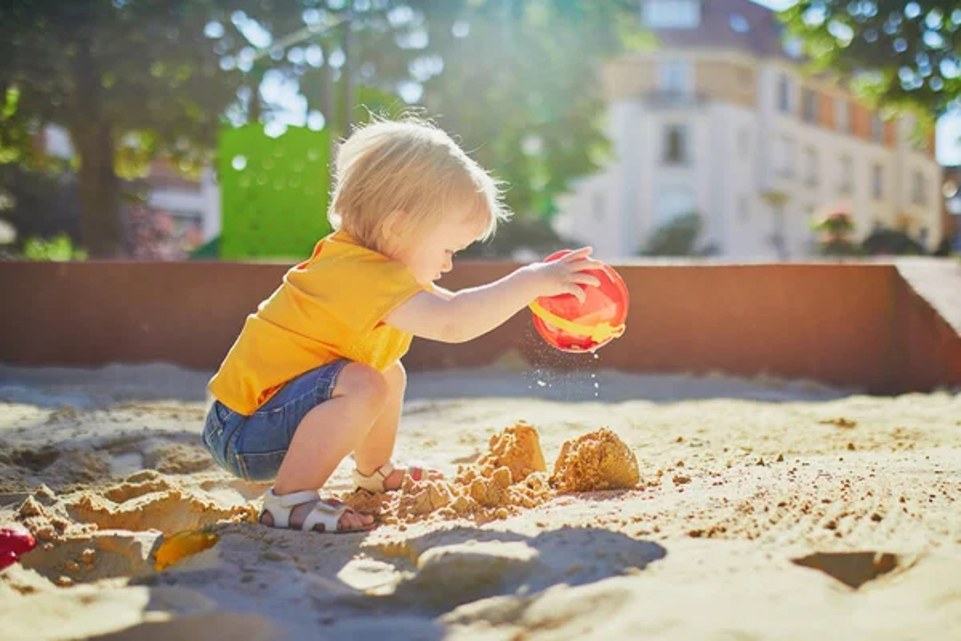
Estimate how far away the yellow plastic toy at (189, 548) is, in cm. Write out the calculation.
Edge pixels: (154, 565), (217, 535)
Actual span ≈ 13.4 cm
Apparent span = sqrt((217 - 154)^2 + (565 - 535)^2) = 70 px
Focal length ≈ 980 px
Distance = focal length * actual span / apparent span = 980 * 13.4 / 70 = 187.6 cm
